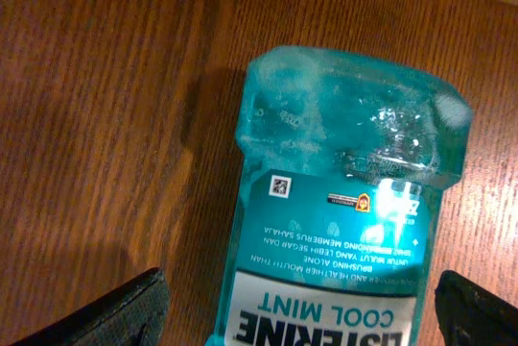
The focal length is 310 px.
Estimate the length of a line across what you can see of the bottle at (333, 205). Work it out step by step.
Physical size ≈ 6.5 cm
Opposite edges: (239, 193), (437, 220)
Size in pixels = √((437 − 239)² + (220 − 193)²) = 200 px
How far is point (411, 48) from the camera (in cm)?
13.4
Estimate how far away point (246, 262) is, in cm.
9.6
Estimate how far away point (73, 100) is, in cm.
12.4
